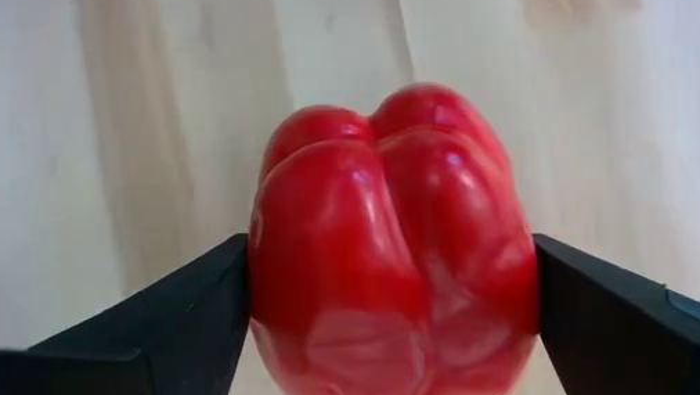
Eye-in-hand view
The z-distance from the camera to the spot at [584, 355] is 0.08 meters.
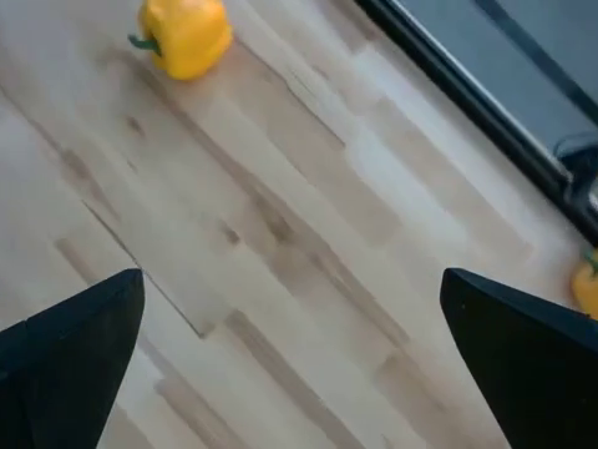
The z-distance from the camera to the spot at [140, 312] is 0.10 meters.
